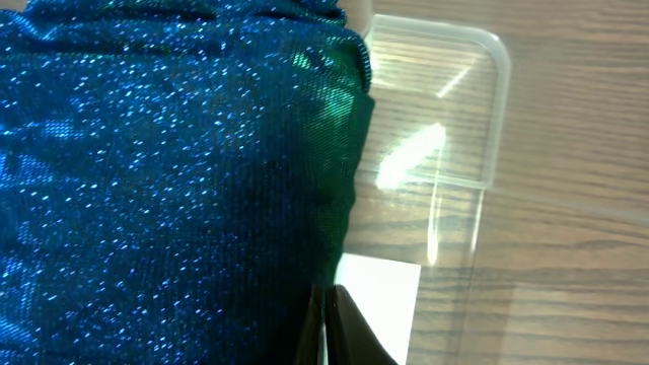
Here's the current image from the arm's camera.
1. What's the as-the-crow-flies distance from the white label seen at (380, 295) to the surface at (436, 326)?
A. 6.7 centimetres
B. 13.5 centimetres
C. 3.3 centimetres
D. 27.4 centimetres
C.
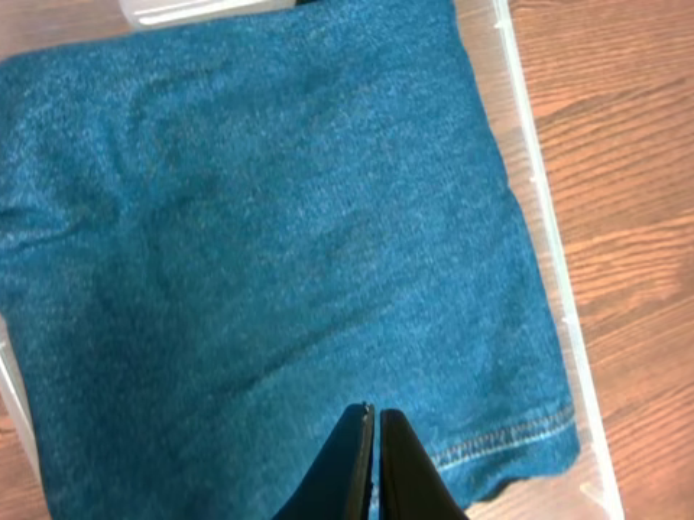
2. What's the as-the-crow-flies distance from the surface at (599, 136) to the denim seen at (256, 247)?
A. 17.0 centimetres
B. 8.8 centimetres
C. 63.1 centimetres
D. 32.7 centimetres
D.
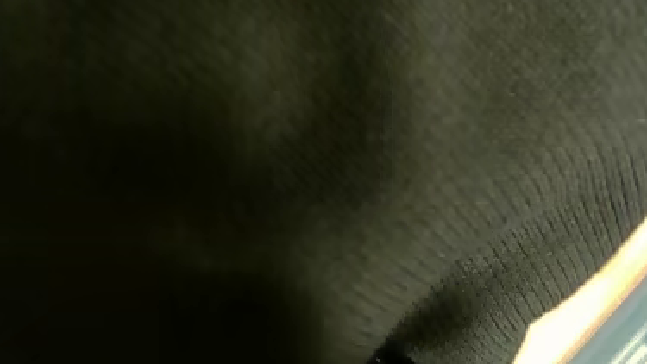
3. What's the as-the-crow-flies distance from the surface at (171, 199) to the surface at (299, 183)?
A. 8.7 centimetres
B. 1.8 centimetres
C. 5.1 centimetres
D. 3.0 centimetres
D.
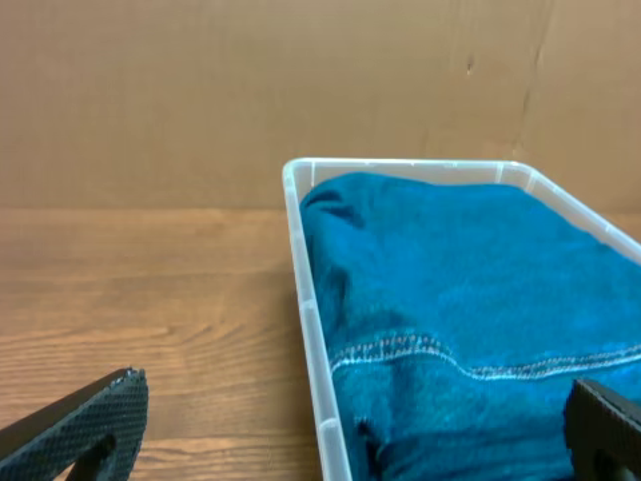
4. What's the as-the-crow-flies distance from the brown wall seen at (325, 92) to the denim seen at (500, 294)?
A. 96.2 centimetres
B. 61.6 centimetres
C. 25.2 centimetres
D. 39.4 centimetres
D.
